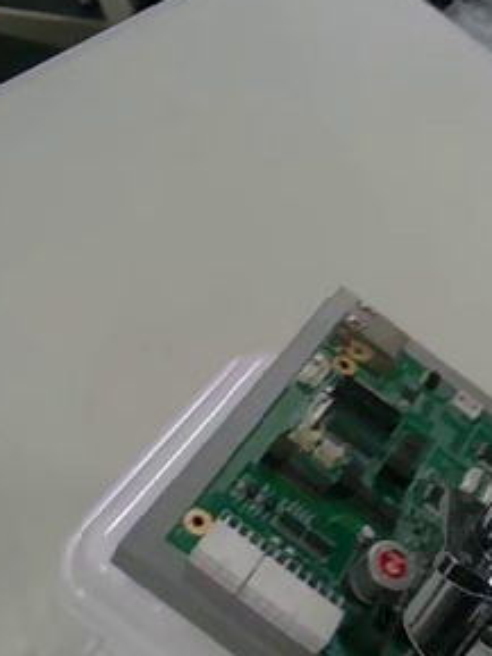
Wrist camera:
| nearest to cam (the surface at (82, 484)|the surface at (162, 57)) | the surface at (82, 484) |
| nearest to cam (the surface at (311, 457)|the surface at (468, 348)) | the surface at (311, 457) |
| nearest to cam (the surface at (19, 323)|the surface at (397, 160)) | the surface at (19, 323) |
| 3D distance between the surface at (468, 348) and the surface at (397, 160) | 7.2 inches |
| camera depth of the surface at (225, 282) | 22.1 inches |
